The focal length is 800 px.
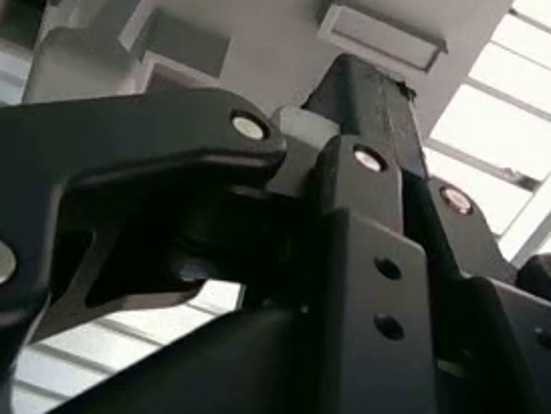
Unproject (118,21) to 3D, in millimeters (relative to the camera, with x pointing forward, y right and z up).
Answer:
(251, -49, 59)

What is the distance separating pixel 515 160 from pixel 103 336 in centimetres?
26.6

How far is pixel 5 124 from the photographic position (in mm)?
93

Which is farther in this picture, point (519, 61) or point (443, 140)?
point (443, 140)

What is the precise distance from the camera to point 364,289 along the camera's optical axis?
0.293 feet

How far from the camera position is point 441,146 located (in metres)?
0.403

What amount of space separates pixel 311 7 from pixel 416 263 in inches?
10.62

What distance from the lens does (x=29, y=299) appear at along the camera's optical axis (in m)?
0.074

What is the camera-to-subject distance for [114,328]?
494 millimetres

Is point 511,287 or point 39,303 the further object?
point 511,287

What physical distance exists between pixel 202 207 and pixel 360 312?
34mm

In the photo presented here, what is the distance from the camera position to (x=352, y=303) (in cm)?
8.6

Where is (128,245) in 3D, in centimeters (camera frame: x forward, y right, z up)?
(11.0, -2.0, -0.5)

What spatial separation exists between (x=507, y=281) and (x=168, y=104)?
54 millimetres

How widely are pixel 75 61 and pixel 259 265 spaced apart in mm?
131

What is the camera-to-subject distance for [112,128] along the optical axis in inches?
4.00

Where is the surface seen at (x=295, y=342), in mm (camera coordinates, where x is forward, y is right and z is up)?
(90, 2, -15)

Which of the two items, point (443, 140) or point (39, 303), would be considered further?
point (443, 140)

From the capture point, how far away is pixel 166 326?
49.2 cm

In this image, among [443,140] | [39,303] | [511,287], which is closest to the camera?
[39,303]

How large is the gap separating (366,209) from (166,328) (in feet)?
1.305

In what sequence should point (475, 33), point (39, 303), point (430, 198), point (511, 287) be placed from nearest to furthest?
point (39, 303)
point (511, 287)
point (430, 198)
point (475, 33)

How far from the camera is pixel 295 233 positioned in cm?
11.3
